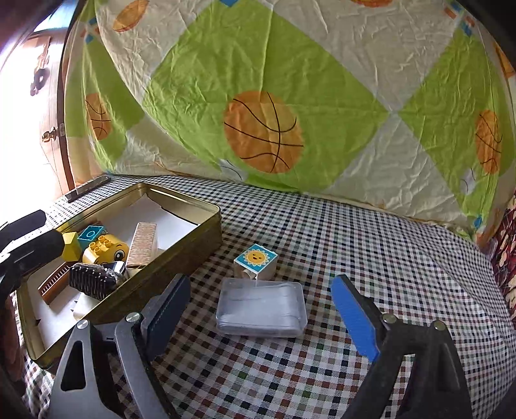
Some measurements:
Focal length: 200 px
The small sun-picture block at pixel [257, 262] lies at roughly 200 millimeters from the camera.
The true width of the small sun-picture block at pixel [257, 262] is 45 millimeters.
